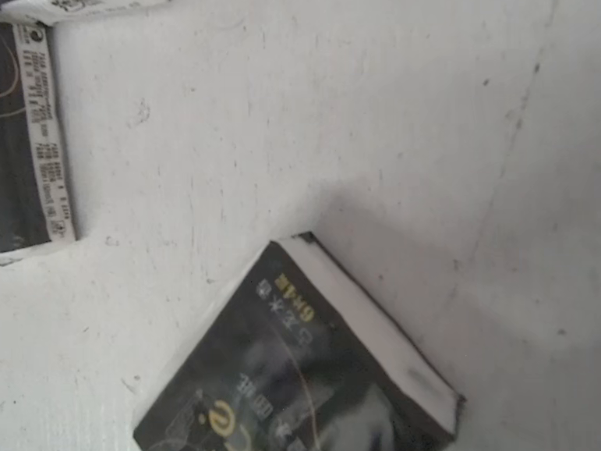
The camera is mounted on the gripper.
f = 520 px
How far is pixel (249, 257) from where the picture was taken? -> 4.9 in.
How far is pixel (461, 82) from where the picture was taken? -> 4.1 in.
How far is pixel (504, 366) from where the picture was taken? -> 4.2 in.
